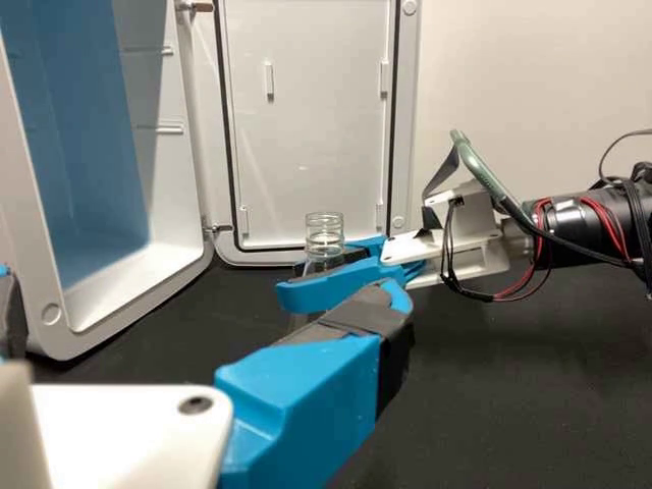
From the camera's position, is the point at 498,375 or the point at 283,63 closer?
the point at 498,375

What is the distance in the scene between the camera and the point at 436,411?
0.364 meters

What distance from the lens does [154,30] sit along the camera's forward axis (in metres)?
0.519

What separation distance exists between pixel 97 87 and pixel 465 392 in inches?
21.29

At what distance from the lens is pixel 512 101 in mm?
648

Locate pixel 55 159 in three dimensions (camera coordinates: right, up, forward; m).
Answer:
(-0.355, 0.115, 0.611)

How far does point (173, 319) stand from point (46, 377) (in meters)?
0.128

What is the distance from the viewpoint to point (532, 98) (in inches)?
25.19

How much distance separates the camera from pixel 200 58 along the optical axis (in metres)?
0.528

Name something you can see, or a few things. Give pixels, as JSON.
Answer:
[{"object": "flask", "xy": [326, 231]}]

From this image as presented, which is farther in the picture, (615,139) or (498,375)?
(615,139)

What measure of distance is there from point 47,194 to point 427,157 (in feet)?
1.773

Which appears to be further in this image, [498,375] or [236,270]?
[236,270]

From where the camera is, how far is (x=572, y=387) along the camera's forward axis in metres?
0.390

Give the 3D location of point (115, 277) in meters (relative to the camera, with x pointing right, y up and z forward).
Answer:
(-0.245, -0.037, 0.541)

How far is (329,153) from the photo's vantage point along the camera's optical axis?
58.6 centimetres

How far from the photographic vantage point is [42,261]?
38.5cm

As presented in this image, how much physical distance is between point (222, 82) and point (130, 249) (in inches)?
9.99
